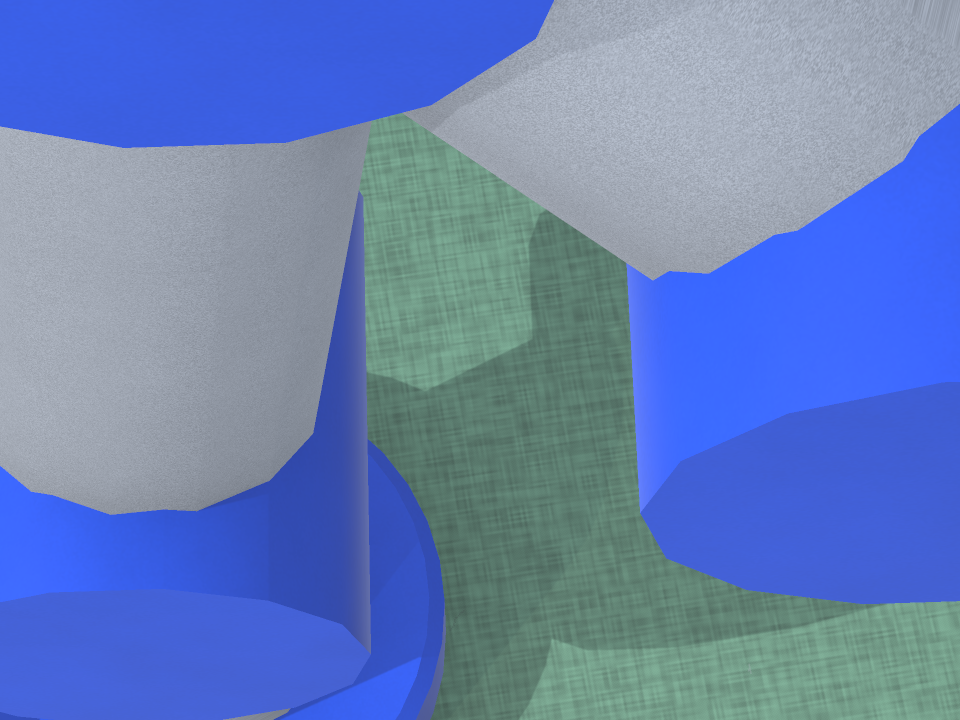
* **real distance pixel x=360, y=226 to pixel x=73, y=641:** 118 mm
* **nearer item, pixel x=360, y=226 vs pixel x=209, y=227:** pixel x=209, y=227
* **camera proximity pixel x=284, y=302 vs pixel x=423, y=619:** pixel x=284, y=302
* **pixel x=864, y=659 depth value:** 803 mm
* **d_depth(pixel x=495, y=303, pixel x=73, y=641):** 227 mm
